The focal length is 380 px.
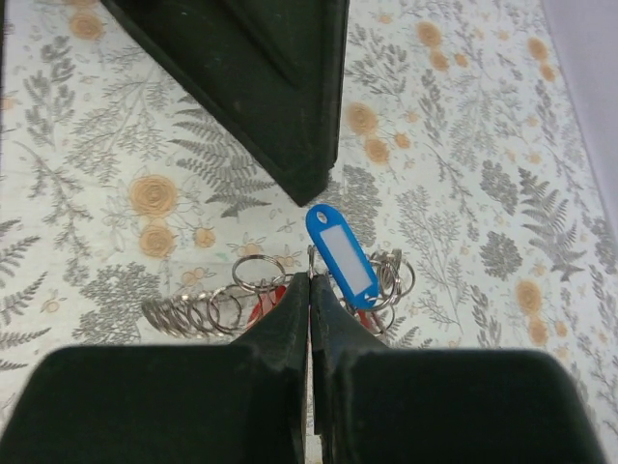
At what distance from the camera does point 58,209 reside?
0.304 m

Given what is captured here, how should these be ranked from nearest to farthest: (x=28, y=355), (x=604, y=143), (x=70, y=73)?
(x=28, y=355) → (x=70, y=73) → (x=604, y=143)

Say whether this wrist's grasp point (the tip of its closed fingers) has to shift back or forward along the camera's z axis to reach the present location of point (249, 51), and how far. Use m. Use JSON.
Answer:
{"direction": "back", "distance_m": 0.049}

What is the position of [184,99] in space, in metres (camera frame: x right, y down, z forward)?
(-0.123, -0.133, 0.364)

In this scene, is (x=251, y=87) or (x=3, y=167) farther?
(x=3, y=167)

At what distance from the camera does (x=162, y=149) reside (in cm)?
34.5

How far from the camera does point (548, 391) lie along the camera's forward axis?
1.25 inches

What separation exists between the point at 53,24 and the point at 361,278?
37.6cm

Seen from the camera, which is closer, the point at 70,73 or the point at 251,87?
the point at 251,87

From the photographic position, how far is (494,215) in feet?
1.509

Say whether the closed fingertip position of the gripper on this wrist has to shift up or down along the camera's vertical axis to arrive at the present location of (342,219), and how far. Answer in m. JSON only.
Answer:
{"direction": "up", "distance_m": 0.026}

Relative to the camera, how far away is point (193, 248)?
1.091 feet

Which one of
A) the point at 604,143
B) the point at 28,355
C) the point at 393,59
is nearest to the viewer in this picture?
the point at 28,355

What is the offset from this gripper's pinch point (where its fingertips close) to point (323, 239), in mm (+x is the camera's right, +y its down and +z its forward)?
(5, -17, 9)

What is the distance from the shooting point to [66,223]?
304mm

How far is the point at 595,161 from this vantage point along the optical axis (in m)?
0.552

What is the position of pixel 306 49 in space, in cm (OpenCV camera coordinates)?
(-0.2, -4.9, 9.9)

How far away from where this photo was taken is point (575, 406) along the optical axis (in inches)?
1.24

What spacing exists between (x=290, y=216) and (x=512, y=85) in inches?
15.56

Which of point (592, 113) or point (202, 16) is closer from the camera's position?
point (202, 16)

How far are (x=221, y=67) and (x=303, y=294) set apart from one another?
6.9 centimetres

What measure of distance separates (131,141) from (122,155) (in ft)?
0.051

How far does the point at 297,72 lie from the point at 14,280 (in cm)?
29.7

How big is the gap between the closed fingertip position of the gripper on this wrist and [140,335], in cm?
21.5

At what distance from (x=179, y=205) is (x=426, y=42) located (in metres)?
0.386

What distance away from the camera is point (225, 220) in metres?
0.348

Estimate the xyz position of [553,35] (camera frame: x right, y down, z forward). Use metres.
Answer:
(0.384, -0.320, 0.595)
